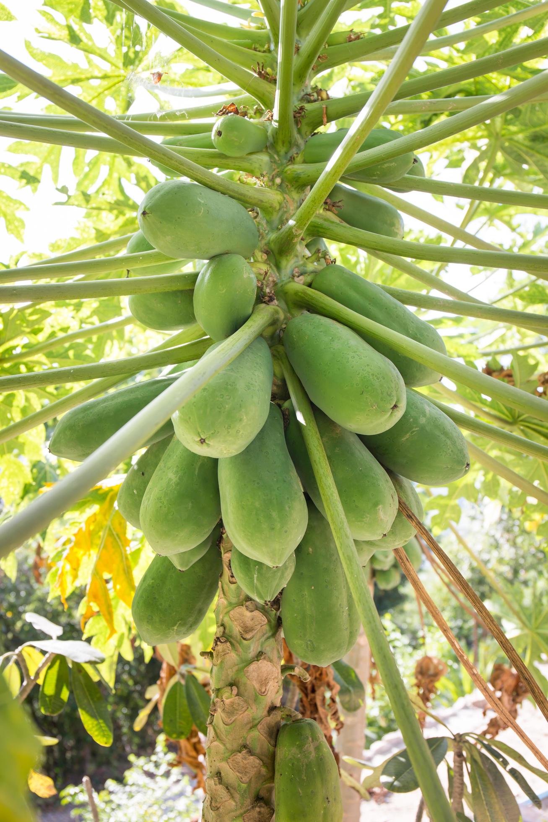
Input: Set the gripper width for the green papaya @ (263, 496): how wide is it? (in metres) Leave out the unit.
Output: 0.10
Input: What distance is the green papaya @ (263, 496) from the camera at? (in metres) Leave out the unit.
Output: 1.19
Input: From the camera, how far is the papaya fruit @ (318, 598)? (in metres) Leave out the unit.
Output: 1.29
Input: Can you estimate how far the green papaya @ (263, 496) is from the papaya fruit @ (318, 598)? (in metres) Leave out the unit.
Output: 0.20
